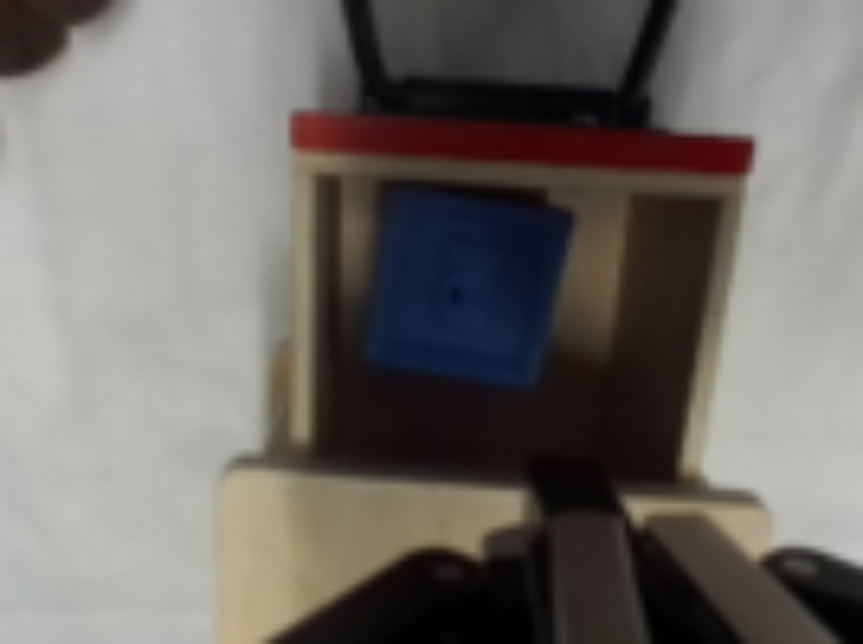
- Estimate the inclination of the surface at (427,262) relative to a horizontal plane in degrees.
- about 0°
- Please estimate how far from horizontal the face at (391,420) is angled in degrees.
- about 7°
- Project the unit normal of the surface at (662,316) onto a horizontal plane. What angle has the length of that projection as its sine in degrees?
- about 89°
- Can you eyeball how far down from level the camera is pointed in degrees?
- about 72°
